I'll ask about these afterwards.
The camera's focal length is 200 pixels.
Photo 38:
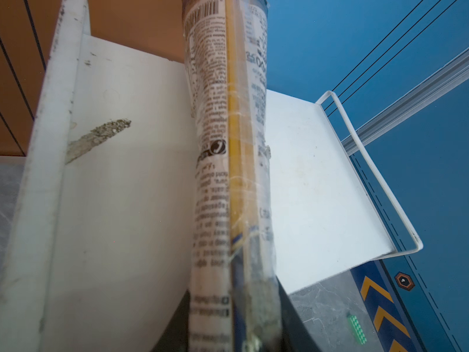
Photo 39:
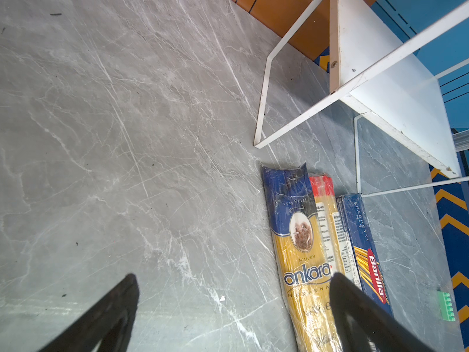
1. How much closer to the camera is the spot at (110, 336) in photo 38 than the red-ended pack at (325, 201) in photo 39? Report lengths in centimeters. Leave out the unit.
26.2
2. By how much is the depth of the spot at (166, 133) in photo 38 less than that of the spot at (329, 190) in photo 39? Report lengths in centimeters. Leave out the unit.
21.5
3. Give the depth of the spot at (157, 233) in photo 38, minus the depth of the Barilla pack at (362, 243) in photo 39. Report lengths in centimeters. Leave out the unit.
-24.5
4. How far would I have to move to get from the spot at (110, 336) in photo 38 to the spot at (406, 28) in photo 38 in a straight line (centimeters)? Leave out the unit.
57.1
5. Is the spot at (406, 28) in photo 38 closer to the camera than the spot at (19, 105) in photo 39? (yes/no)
No.
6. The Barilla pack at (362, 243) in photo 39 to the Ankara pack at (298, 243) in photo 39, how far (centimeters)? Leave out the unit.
14.9
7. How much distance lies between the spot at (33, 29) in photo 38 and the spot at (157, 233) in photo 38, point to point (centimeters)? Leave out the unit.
30.1
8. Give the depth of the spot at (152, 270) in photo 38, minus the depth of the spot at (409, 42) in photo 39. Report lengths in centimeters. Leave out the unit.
-5.0
